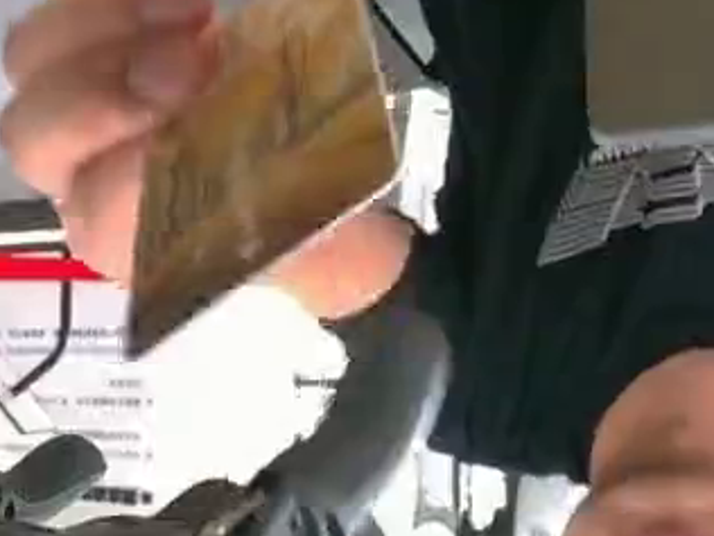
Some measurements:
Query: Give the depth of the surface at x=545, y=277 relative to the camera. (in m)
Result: 0.728 m
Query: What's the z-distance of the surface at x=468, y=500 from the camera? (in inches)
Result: 73.9 in
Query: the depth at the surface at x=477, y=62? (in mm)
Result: 773 mm
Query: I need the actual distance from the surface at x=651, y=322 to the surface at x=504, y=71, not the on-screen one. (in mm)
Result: 210 mm
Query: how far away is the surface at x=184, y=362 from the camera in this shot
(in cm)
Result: 482.9 cm
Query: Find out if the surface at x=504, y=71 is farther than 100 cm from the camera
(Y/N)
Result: N
